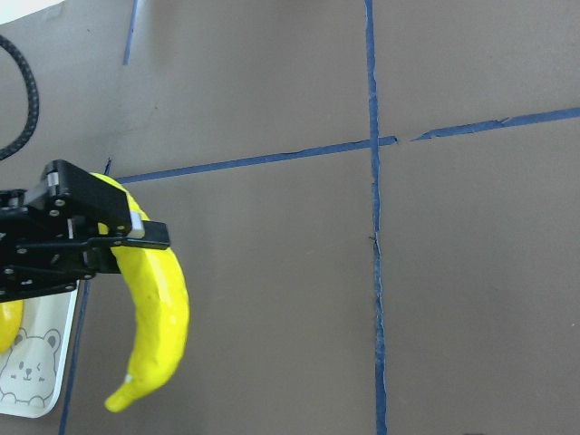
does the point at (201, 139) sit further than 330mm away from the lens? Yes
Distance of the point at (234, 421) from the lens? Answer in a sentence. The photo places the point at (234, 421) at a depth of 442mm.
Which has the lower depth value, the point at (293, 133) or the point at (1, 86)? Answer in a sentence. Between the point at (293, 133) and the point at (1, 86), the one closer to the camera is the point at (293, 133).
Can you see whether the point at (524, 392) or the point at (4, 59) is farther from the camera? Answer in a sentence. Comparing how far the point at (524, 392) and the point at (4, 59) are from the camera, the farther is the point at (4, 59).
